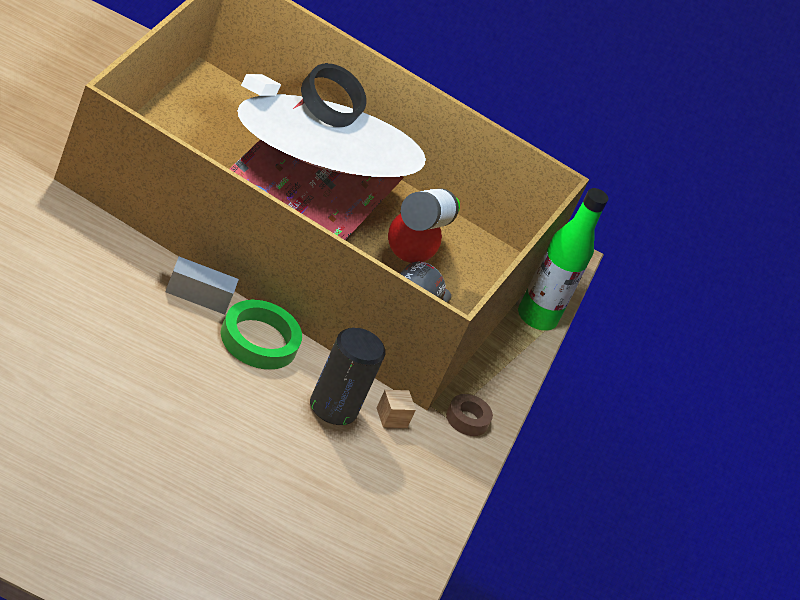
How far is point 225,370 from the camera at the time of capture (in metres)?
3.885

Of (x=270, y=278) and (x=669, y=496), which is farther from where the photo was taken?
(x=669, y=496)

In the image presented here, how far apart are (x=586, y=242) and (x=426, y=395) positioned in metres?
0.320

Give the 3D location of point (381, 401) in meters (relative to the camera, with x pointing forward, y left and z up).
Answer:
(3.914, 0.024, -0.133)

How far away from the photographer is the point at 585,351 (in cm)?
557.5

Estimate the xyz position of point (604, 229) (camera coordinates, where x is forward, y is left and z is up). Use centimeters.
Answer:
(586.2, -40.2, 13.9)

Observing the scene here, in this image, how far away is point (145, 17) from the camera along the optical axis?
19.251 feet

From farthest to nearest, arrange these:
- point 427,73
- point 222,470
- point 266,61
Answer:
point 427,73 > point 266,61 > point 222,470

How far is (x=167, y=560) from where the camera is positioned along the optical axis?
3611mm

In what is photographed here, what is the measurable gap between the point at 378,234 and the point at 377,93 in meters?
0.207

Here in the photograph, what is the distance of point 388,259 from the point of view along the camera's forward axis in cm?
415.1

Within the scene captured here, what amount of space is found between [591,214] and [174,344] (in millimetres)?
597

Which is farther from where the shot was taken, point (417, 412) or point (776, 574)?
point (776, 574)

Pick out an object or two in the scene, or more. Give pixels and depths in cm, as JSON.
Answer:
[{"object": "block", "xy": [261, 84], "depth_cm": 408.7}]

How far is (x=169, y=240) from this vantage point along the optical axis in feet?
13.151

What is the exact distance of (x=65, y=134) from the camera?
13.520ft

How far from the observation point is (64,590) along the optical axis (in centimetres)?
352.3

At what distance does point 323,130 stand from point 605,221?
1.823 m
